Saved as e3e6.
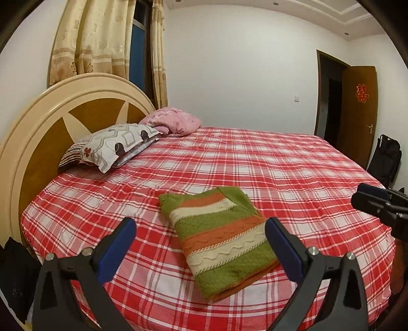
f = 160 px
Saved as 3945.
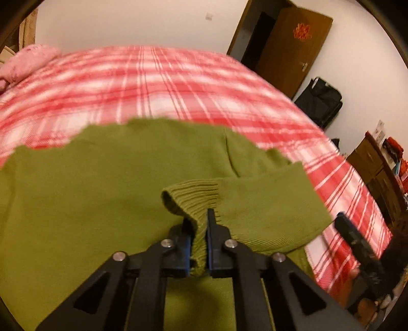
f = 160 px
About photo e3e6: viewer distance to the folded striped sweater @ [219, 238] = 0.28m
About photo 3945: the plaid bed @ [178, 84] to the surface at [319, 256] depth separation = 0.20m
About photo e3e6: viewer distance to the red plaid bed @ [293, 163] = 0.73m
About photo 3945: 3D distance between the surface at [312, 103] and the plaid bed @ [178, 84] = 2.01m
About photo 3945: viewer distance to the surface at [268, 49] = 1.85m
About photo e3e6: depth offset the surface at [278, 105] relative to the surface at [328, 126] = -1.07m
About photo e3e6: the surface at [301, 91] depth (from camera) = 1.84m
